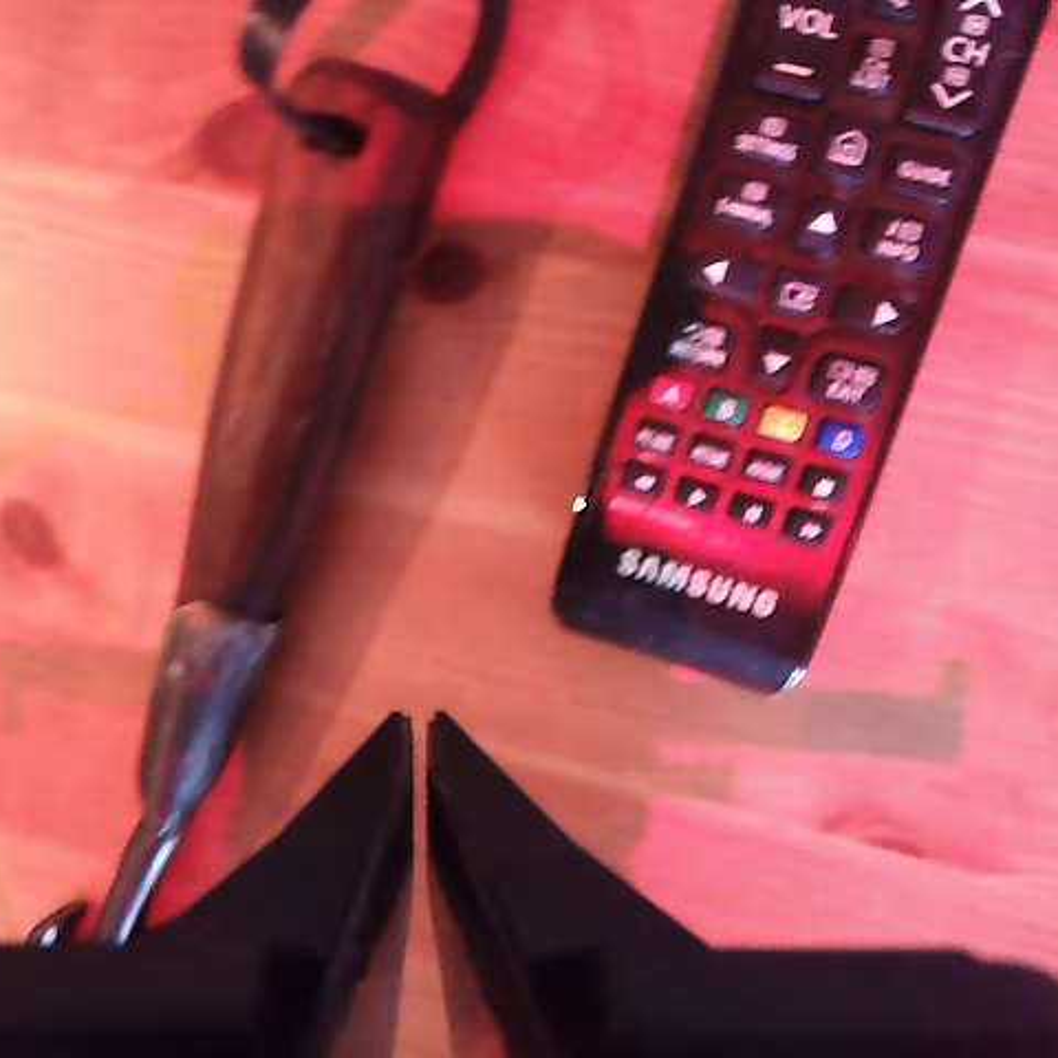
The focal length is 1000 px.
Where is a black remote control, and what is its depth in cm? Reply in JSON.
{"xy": [856, 122], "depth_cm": 15.9}
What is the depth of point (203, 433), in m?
0.209
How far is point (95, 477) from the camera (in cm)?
21.4
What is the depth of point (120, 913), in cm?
20.8
